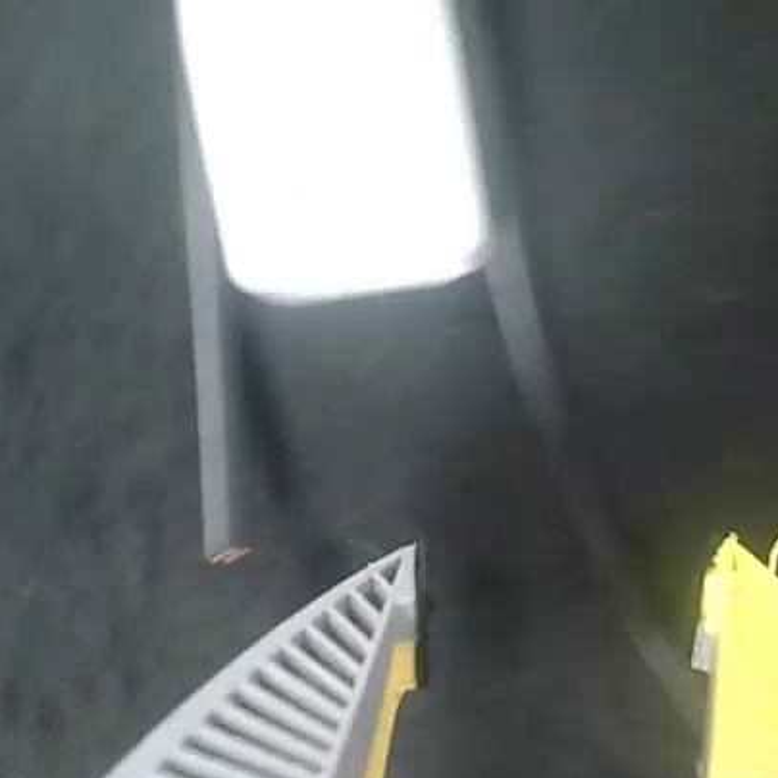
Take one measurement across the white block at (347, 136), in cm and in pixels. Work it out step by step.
Real size ≈ 3.8 cm
Edges: (202, 157), (469, 120)
Apparent size = √((469 − 202)² + (157 − 120)²) = 270 px
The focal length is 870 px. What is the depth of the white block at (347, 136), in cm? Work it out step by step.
Depth = focal length × real size ÷ apparent size = 870 × 3.8 ÷ 270 = 12.2 cm
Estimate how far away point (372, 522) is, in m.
0.136
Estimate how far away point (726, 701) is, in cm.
9.4
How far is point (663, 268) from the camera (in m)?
0.137
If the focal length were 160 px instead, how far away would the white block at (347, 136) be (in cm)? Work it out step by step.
Depth = focal length × real size ÷ apparent size = 160 × 3.8 ÷ 270 = 2.3 cm
